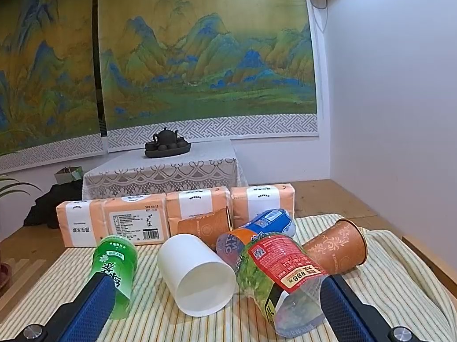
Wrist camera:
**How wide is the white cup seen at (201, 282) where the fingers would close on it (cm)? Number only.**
6.8

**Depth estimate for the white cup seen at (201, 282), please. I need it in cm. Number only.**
30.2

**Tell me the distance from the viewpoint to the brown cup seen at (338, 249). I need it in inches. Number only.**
12.6

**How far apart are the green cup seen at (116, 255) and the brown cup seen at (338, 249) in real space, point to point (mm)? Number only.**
290

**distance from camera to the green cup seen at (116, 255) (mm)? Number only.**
339

